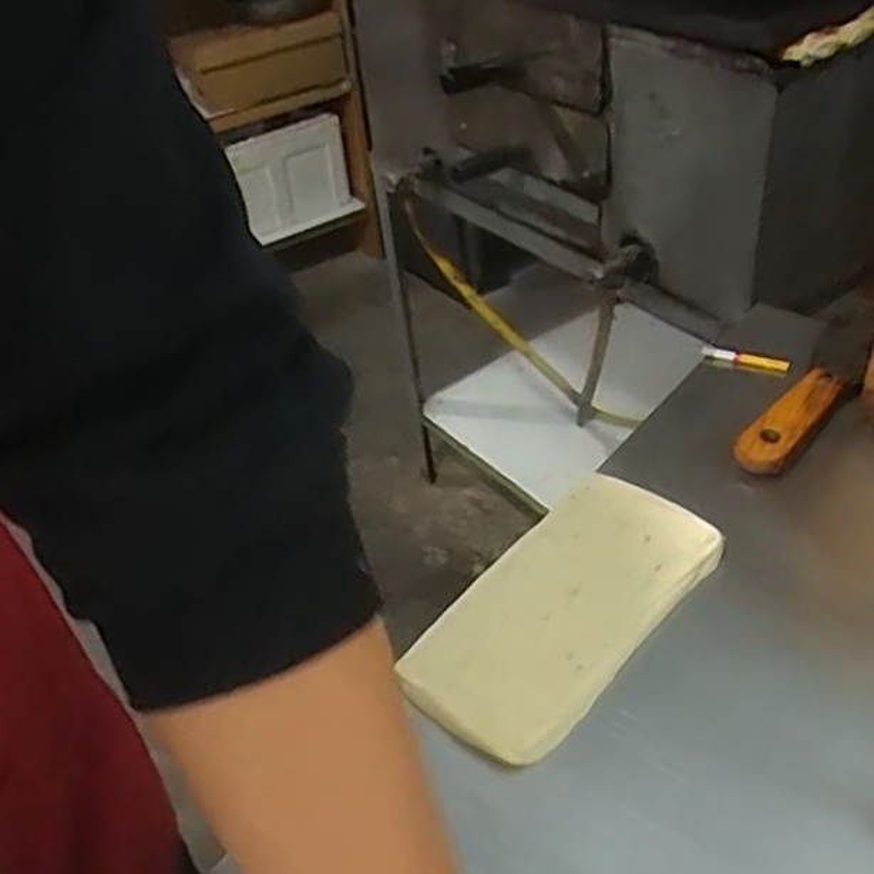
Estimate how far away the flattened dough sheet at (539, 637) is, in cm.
48.9
